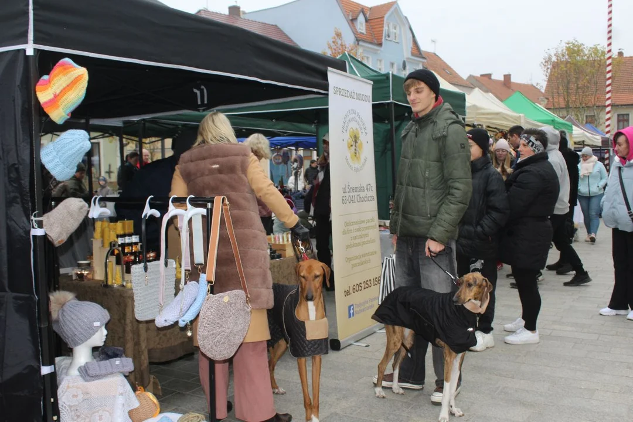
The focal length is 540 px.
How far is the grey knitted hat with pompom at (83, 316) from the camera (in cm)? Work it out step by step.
Opposite edges: (51, 318), (110, 318)
Physical span ≈ 28.6 cm
Span in pixels = 110 - 51 = 59 px
Distance = focal length × physical span / span in pixels = 540 × 28.6 / 59 = 261.8 cm
